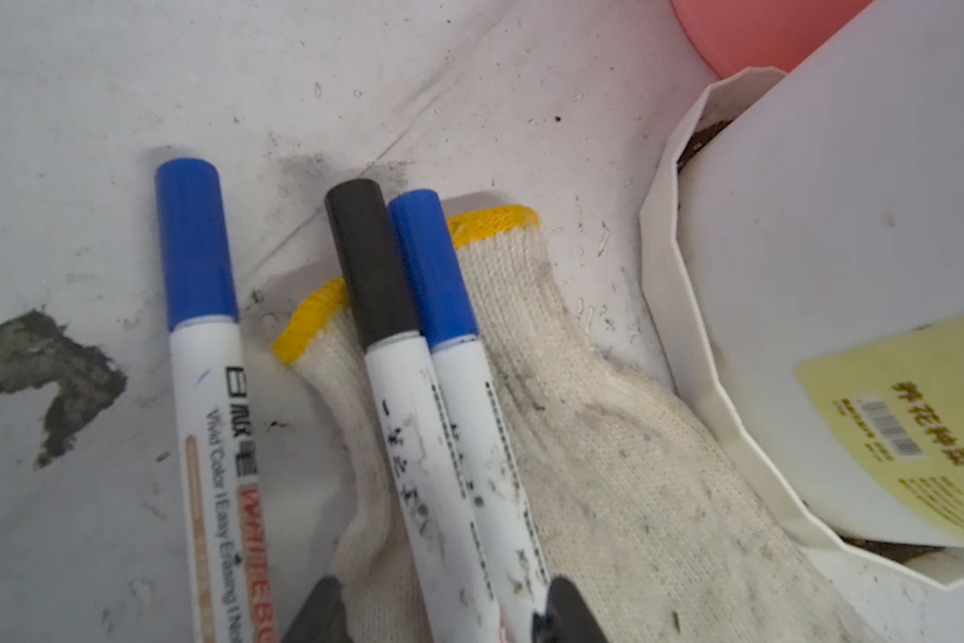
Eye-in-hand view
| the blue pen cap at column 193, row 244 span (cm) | 3 |
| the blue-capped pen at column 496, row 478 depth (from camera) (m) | 0.12 |
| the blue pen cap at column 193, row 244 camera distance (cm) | 12 |
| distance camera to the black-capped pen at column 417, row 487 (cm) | 11 |
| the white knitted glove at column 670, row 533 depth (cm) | 15 |
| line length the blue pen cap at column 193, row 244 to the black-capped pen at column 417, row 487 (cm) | 7 |
